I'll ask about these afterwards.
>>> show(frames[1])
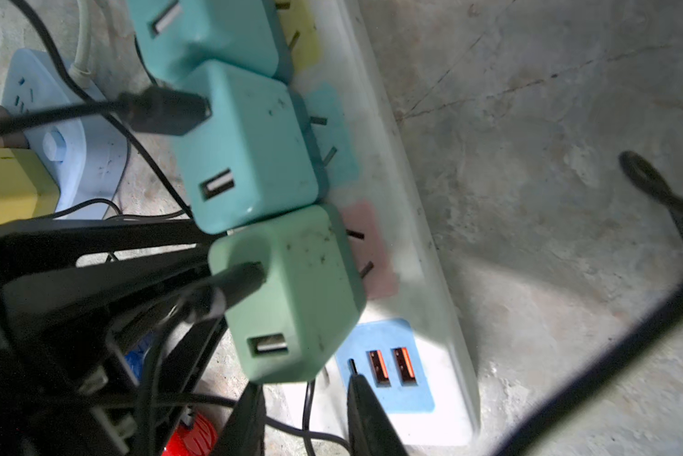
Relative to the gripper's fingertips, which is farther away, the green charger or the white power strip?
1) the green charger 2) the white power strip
2
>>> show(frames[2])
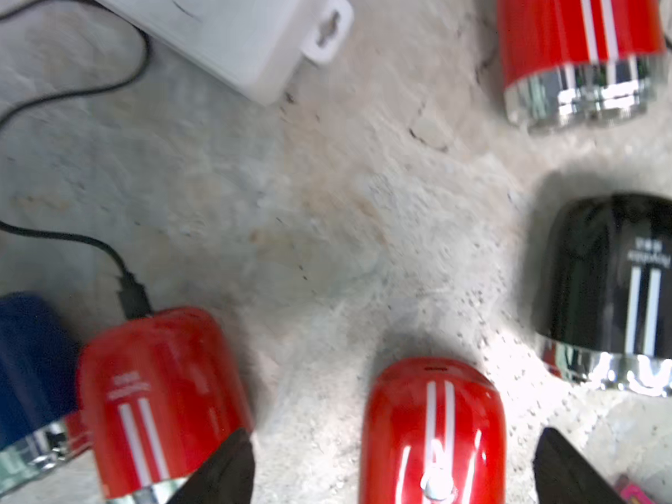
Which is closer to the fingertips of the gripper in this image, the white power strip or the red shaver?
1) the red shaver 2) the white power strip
1
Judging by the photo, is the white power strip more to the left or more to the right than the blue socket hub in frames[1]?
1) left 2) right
2
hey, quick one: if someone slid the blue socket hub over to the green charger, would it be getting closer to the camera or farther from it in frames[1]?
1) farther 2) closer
2
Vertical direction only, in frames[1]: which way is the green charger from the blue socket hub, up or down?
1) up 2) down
2
